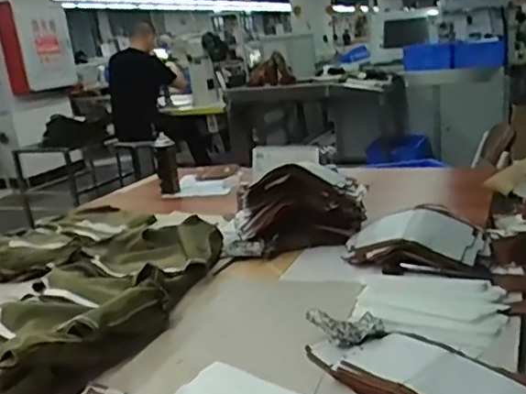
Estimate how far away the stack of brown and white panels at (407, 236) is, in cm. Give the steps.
Edge pixels: (348, 240), (486, 244)
True size ≈ 26.5 cm
Size in pixels = √((486 - 348)² + (244 - 240)²) = 138 px
Focal length ≈ 600 px
Depth = focal length · true size / size in pixels = 600 · 26.5 / 138 = 115.2 cm
